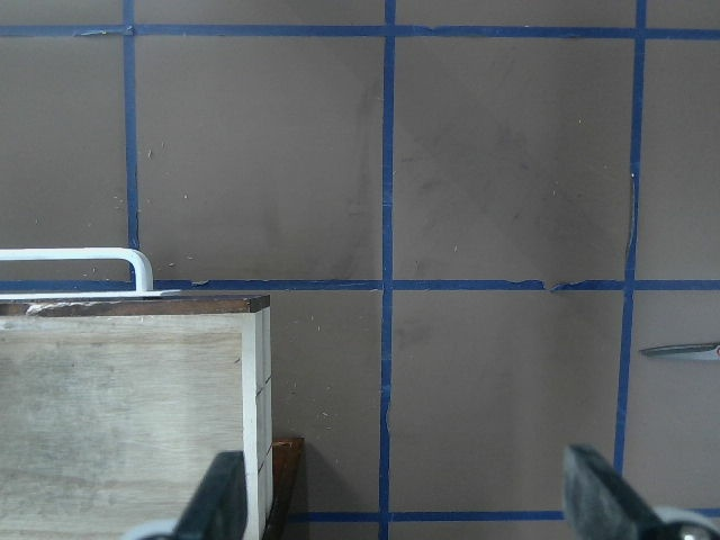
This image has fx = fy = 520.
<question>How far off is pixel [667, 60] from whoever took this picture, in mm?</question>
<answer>487 mm</answer>
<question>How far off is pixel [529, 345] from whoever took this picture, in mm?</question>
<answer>514 mm</answer>
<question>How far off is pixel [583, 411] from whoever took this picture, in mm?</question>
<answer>521 mm</answer>
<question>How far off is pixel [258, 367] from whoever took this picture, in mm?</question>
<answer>353 mm</answer>
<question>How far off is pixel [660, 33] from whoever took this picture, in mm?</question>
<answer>485 mm</answer>
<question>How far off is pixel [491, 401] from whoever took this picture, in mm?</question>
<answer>519 mm</answer>
